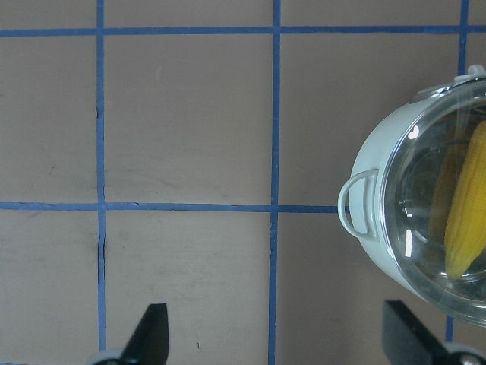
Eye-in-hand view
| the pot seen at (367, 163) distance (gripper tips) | 10.6 in |
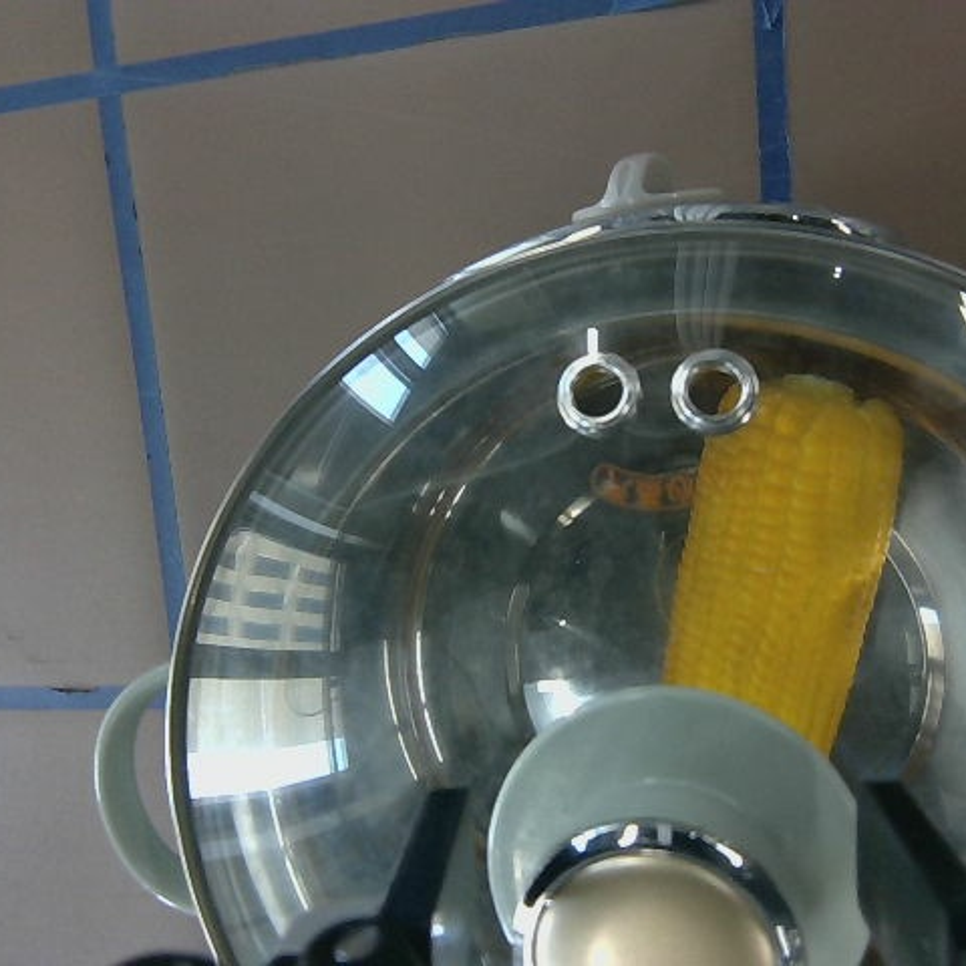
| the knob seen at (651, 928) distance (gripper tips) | 0.8 in |
